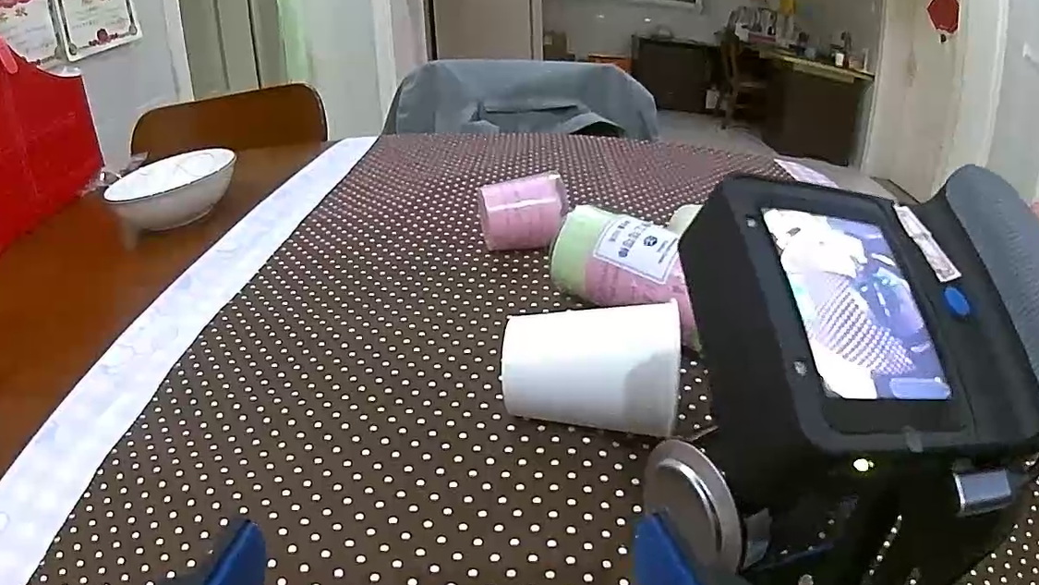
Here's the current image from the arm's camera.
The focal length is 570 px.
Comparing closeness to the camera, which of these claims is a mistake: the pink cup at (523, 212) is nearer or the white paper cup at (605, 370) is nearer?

The pink cup is nearer.

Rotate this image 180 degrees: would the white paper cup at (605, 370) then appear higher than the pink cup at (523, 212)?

Yes.

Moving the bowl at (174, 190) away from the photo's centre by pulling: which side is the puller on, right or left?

Left.

